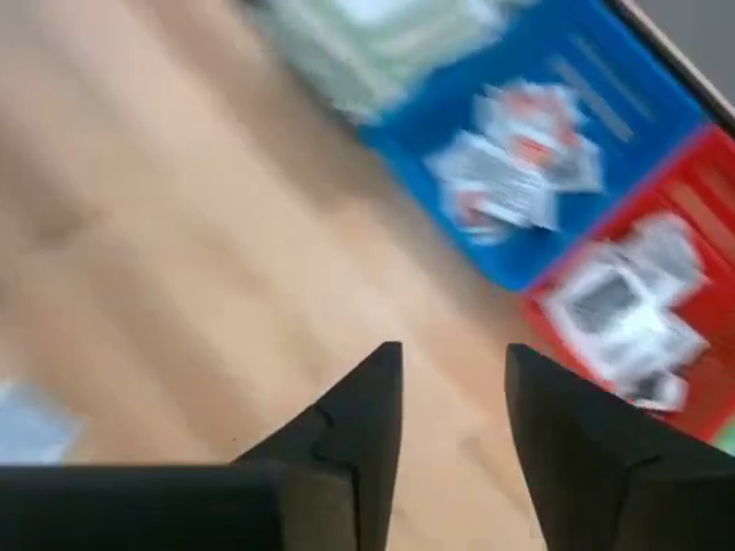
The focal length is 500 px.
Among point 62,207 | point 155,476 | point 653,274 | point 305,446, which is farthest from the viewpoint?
point 62,207

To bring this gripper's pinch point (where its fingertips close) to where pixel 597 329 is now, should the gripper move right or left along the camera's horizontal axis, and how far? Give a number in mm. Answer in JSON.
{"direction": "right", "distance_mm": 102}

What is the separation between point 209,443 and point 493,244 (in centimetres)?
19.4

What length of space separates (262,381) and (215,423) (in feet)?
0.106

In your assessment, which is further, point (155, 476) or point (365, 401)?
point (365, 401)

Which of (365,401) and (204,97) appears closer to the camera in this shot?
(365,401)

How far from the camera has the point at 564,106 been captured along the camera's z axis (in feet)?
1.000

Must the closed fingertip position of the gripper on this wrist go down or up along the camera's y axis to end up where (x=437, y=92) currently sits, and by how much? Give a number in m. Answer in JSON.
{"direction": "up", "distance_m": 0.117}

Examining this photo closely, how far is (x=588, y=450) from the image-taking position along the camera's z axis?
0.065m

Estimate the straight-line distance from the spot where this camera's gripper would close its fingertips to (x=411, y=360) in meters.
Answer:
0.178

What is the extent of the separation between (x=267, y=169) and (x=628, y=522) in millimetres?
277

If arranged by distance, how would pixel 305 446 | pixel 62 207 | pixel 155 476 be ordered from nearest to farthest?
1. pixel 155 476
2. pixel 305 446
3. pixel 62 207

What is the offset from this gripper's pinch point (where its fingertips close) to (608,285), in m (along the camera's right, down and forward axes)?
(0.110, -0.014, 0.147)

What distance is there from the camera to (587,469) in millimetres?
66

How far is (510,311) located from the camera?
0.950 ft

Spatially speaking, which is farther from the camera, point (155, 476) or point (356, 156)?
point (356, 156)

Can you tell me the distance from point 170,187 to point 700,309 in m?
0.328

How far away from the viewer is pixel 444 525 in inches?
10.50

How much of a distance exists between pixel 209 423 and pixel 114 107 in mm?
192

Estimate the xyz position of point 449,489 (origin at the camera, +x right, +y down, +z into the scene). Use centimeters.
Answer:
(4.6, 11.8, 27.0)

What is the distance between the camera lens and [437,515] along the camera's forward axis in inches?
10.54

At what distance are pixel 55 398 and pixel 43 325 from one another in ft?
0.132

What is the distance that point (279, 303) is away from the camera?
0.940 feet

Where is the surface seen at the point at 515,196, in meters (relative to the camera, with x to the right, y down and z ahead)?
(0.086, -0.046, 0.284)

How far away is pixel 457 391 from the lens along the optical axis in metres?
0.280

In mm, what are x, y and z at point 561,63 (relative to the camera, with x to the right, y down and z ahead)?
(122, -134, 303)

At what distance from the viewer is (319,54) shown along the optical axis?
26.5 centimetres
